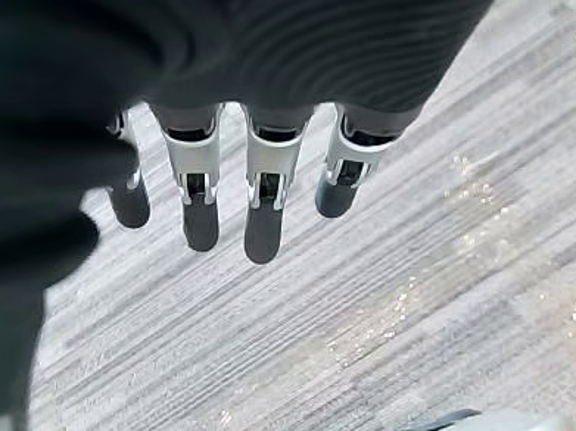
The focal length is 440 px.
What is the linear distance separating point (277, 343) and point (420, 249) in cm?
22.0

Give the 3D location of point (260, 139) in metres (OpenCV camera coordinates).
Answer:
(-0.009, -0.022, 0.134)

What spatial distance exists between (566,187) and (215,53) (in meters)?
0.631

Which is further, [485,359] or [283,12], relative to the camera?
[485,359]

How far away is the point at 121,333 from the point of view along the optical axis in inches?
23.59

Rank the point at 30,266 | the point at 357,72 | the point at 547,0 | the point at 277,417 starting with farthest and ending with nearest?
the point at 547,0 > the point at 277,417 > the point at 357,72 > the point at 30,266

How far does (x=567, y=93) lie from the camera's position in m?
0.639

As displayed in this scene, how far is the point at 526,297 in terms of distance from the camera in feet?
1.830

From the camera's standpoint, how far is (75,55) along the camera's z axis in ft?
0.162

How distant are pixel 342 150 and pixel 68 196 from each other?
90 millimetres

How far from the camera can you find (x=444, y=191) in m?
0.618

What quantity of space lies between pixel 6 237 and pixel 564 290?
0.620 metres

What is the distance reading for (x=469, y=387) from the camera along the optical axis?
1.741ft

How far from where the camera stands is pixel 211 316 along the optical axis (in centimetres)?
59.2

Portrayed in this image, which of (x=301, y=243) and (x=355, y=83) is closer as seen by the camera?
(x=355, y=83)

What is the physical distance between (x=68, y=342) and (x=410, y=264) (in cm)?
49.3

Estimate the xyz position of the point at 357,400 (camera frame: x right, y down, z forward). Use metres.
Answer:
(0.084, 0.226, 0.534)

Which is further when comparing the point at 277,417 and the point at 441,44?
the point at 277,417

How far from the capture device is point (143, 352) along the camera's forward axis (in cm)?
58.5

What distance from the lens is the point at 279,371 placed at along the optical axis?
556mm

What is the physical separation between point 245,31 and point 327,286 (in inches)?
21.22

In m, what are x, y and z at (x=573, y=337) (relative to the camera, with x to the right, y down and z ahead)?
(0.322, 0.141, 0.537)

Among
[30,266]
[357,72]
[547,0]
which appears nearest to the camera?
[30,266]
